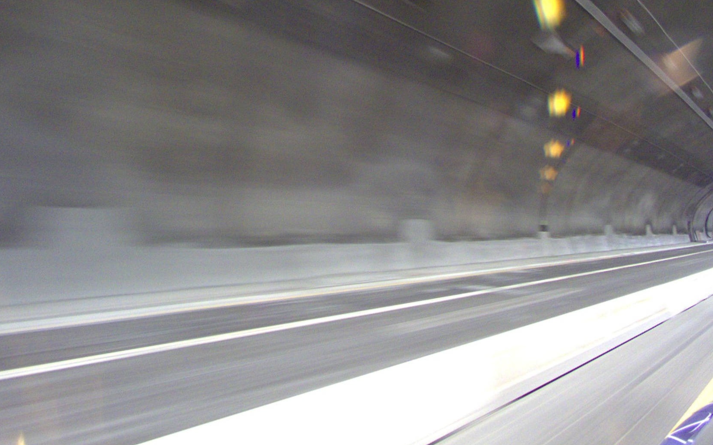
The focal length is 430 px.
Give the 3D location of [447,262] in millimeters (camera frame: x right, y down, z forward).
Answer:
(3260, 1390, 15415)

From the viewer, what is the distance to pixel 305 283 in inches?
406

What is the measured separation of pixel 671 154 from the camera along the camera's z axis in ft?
94.5

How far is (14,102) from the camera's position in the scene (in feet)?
22.8

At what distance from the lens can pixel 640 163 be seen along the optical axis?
27.0 metres

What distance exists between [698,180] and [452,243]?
3540 centimetres

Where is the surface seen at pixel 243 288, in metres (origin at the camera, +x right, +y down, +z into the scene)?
(-2.47, 1.40, 9.24)

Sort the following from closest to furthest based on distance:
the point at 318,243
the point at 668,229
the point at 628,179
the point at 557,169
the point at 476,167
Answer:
the point at 318,243 → the point at 476,167 → the point at 557,169 → the point at 628,179 → the point at 668,229

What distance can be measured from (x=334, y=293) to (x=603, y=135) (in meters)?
17.9

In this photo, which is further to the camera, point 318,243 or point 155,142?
point 318,243

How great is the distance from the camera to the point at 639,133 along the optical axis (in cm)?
2316

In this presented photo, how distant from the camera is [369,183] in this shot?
13026 mm

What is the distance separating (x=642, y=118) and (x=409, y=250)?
598 inches

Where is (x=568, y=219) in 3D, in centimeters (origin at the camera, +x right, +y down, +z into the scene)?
(1129, -13, 2339)

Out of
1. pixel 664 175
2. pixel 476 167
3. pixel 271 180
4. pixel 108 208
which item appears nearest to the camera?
pixel 108 208

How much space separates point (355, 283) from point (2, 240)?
7.14 m

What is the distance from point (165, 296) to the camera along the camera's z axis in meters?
8.16

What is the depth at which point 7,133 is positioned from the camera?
7.03 m

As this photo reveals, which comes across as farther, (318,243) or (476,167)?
(476,167)

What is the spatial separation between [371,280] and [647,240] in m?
31.0

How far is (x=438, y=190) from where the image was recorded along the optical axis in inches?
605

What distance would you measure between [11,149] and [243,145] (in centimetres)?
438

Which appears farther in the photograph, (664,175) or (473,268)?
(664,175)
